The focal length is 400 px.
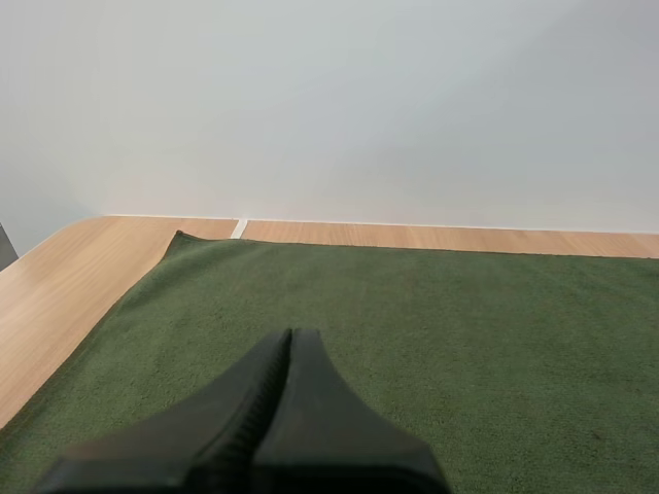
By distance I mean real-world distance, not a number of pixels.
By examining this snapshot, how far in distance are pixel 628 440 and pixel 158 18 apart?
51.3cm

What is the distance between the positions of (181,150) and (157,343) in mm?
244

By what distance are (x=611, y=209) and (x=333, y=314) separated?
36.1 centimetres

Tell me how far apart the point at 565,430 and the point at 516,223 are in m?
0.287

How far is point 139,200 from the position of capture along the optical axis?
0.502 m

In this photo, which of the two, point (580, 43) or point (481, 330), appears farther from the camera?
point (580, 43)

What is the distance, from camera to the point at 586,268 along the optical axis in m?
0.409

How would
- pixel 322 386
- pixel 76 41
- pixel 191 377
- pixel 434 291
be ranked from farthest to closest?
pixel 76 41
pixel 434 291
pixel 191 377
pixel 322 386

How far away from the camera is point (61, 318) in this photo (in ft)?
1.125

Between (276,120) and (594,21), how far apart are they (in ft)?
1.055

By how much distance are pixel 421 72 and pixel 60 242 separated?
1.449ft

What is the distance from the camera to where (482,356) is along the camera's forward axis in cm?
29.7

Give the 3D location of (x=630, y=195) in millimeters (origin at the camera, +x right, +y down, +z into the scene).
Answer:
(336, -56, 453)

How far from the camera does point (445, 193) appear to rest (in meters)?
0.469

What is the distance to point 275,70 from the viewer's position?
40.9 centimetres

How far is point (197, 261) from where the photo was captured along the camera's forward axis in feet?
1.331

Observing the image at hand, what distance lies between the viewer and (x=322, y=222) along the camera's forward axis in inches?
19.56

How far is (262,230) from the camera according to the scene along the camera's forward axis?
1.576ft

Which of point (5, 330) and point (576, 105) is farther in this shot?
point (576, 105)

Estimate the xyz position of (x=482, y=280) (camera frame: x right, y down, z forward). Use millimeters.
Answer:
(138, 34, 379)

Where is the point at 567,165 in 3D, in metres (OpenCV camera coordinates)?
(0.257, -0.088, 0.441)

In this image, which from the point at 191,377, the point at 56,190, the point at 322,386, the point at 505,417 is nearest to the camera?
the point at 322,386

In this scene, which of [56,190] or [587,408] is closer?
[587,408]
